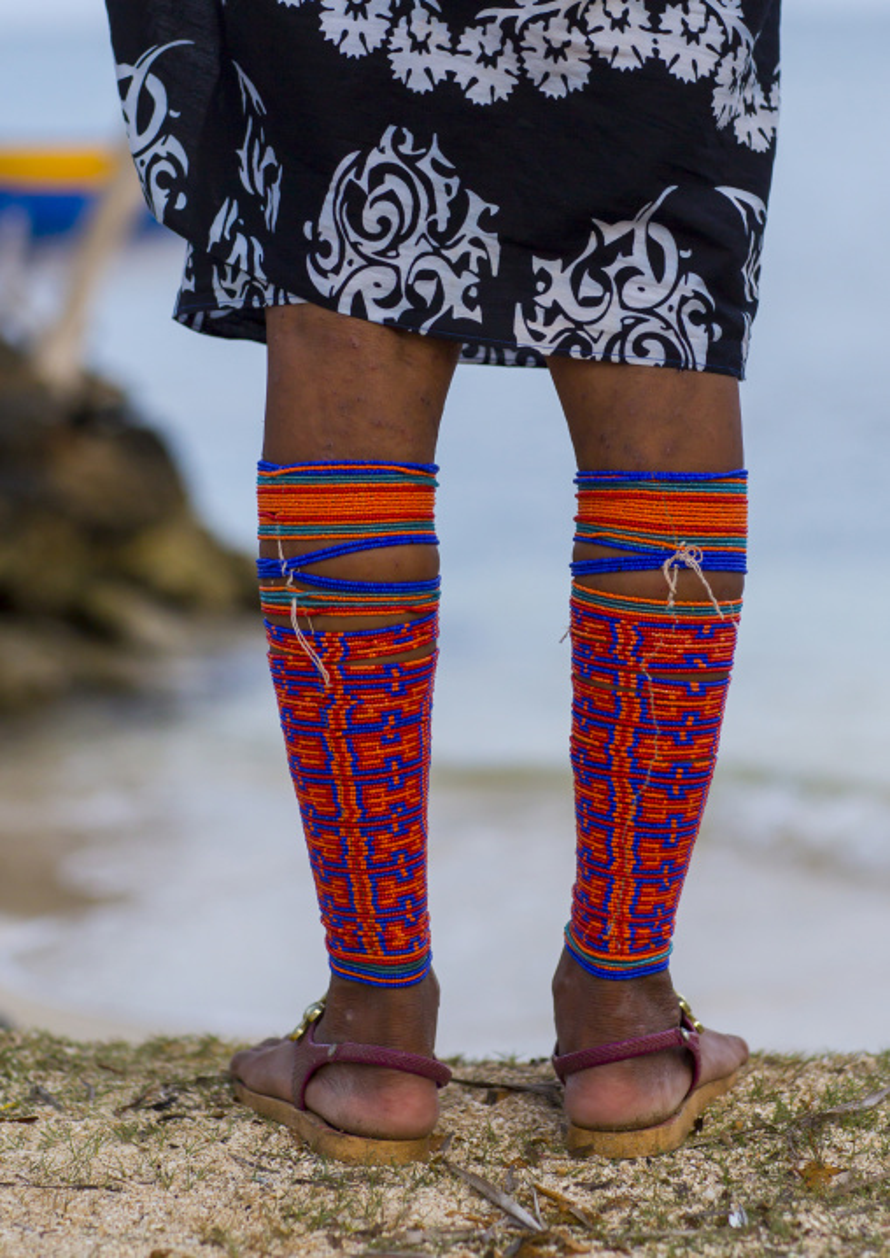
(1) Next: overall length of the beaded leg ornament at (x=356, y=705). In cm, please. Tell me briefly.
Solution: It comes to about 27.6 cm.
